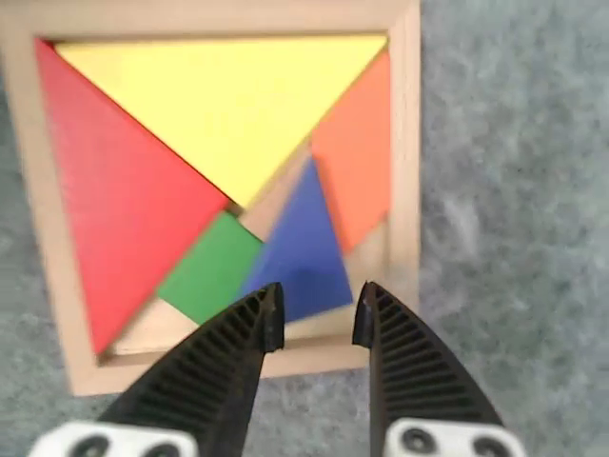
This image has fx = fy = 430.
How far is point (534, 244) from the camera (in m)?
0.165
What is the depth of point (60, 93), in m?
0.130
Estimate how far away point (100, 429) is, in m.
0.074
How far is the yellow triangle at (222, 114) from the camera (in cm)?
13.3
